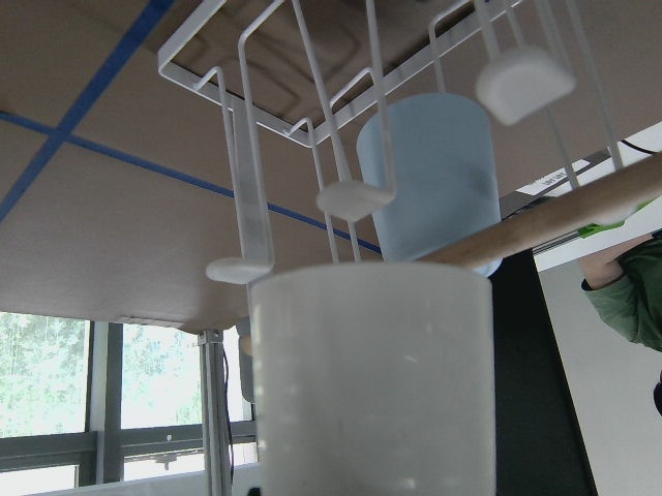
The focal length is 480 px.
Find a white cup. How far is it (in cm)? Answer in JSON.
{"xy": [373, 364], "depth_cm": 10.6}
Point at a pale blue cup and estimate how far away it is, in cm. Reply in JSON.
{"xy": [447, 196], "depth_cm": 21.8}
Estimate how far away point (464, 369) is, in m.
0.11
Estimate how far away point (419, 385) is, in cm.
10.7
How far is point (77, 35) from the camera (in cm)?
26.7
